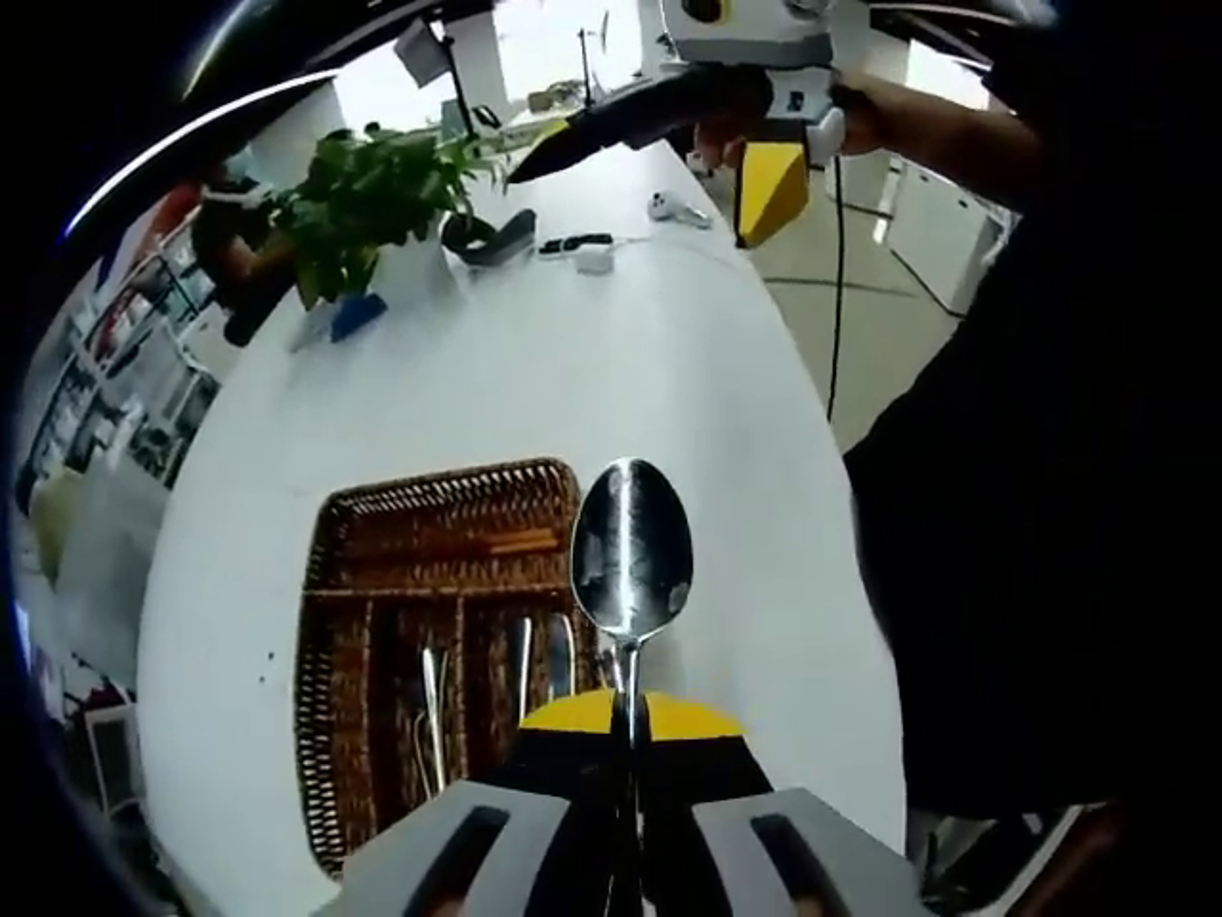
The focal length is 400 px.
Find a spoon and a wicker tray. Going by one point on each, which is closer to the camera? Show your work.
Spoon: pixel (631, 562), depth ~ 12.2 cm
Wicker tray: pixel (434, 562), depth ~ 30.8 cm
Compare the depths: 12.2 < 30.8
Answer: spoon
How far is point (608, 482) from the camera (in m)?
0.13
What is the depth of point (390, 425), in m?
0.40
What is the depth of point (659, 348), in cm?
41.9
